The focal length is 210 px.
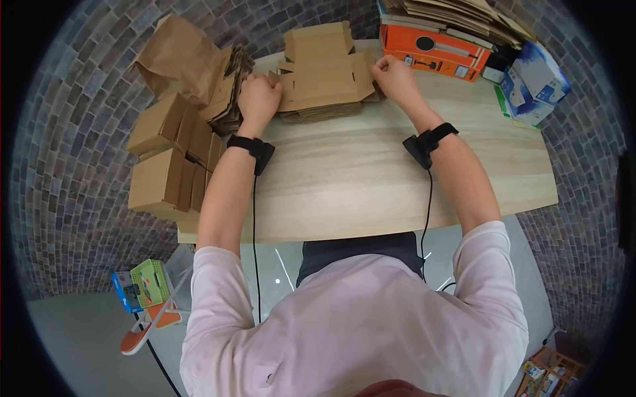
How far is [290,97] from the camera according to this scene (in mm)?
427

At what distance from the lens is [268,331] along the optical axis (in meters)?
0.21

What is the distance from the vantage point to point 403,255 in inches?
18.56

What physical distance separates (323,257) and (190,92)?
1.816 feet

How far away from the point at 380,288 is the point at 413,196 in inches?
8.16

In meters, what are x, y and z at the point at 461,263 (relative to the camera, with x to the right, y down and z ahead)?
(0.217, 0.095, 0.251)

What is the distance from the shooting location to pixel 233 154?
0.32 m

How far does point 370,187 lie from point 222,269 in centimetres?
31.8

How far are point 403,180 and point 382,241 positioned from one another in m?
0.18

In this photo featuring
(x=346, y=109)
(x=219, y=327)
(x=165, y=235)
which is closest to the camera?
(x=219, y=327)

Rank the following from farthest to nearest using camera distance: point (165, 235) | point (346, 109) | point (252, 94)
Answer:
point (165, 235) > point (346, 109) > point (252, 94)

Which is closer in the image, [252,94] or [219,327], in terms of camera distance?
[219,327]

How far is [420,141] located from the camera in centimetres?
31.6

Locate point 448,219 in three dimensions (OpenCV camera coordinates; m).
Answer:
(0.266, 0.037, 0.367)

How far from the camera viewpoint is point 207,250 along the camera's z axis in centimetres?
27.3

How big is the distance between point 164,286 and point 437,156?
4.098 ft

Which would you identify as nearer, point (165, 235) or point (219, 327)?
point (219, 327)

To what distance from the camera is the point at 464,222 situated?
272 mm

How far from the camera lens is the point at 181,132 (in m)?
0.31

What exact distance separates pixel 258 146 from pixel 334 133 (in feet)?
0.61

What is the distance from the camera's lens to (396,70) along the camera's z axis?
0.952 ft

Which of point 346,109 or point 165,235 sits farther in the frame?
point 165,235

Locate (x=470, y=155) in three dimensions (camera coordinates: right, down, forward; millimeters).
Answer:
(244, -77, 262)
